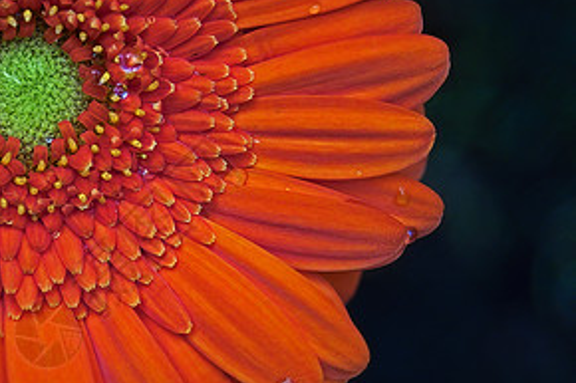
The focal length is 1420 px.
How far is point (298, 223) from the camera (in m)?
0.17
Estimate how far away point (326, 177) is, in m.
0.17
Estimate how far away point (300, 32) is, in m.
0.17
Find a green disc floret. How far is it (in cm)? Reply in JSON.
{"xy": [30, 90], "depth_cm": 17.5}
